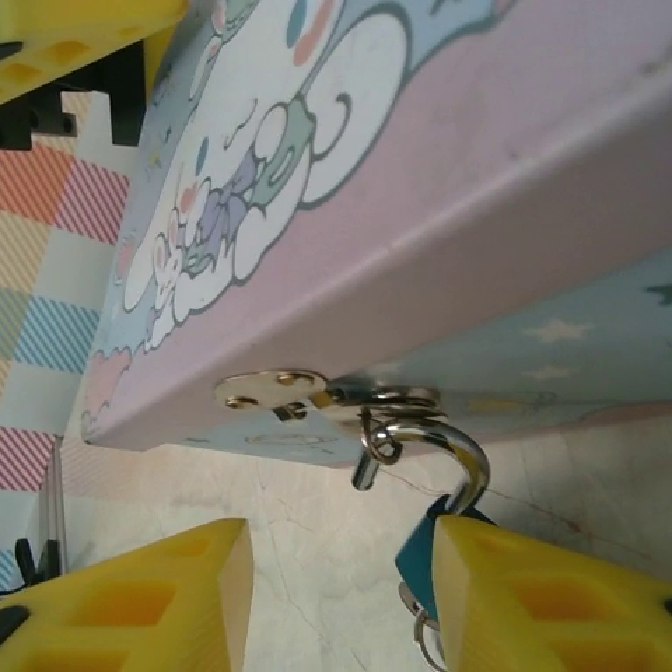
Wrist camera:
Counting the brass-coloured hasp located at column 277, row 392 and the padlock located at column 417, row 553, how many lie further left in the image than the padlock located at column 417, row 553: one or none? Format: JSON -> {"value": "one"}
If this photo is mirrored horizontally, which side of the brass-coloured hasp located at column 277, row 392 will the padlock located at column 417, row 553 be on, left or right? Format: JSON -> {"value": "left"}
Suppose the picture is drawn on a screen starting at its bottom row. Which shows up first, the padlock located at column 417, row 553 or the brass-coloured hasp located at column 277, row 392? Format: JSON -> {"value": "the padlock"}
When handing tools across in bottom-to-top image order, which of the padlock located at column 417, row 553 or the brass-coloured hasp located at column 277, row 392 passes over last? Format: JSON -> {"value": "the brass-coloured hasp"}
